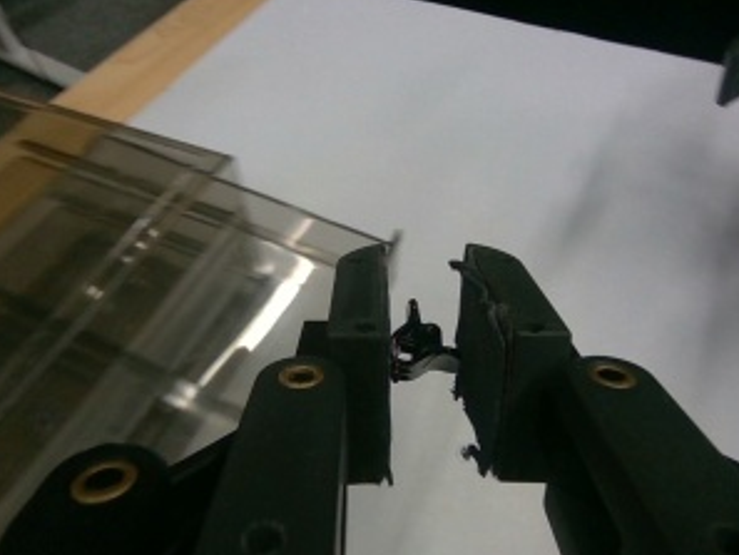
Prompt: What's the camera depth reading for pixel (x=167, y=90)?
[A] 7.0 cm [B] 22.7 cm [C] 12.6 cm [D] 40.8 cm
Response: [D] 40.8 cm

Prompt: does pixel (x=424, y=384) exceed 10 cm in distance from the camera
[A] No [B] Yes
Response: [B] Yes

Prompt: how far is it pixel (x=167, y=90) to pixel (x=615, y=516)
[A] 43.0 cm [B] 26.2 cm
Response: [A] 43.0 cm

